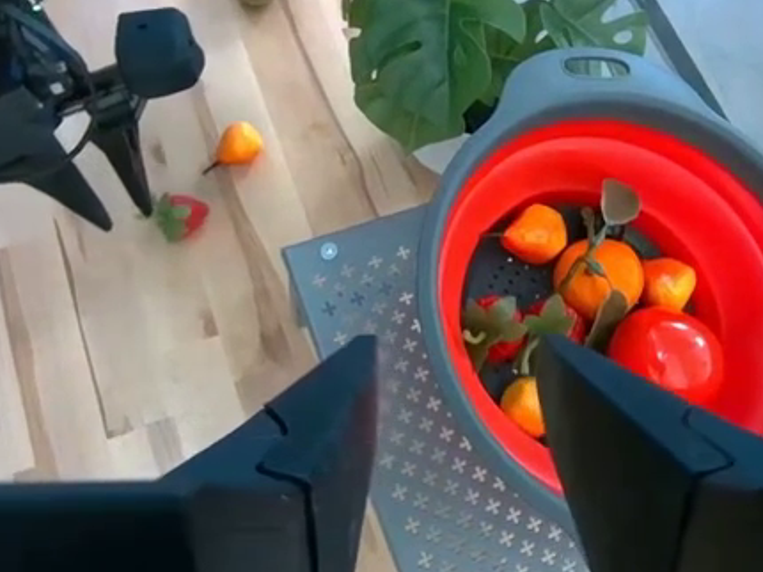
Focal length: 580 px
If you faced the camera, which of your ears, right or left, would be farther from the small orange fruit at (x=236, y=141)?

Left.

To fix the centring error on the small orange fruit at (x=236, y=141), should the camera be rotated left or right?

Left.

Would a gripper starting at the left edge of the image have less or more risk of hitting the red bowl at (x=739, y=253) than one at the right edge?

Less.

